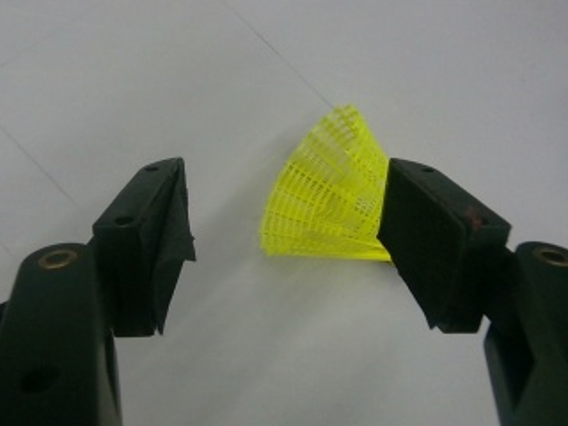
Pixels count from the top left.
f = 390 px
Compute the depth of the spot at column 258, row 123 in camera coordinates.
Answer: About 18.3cm
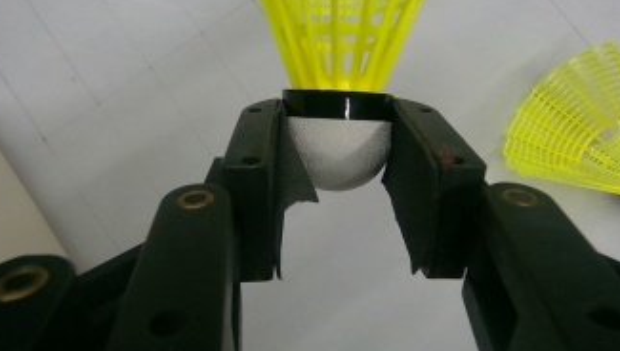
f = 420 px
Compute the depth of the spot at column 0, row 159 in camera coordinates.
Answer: About 18.1cm
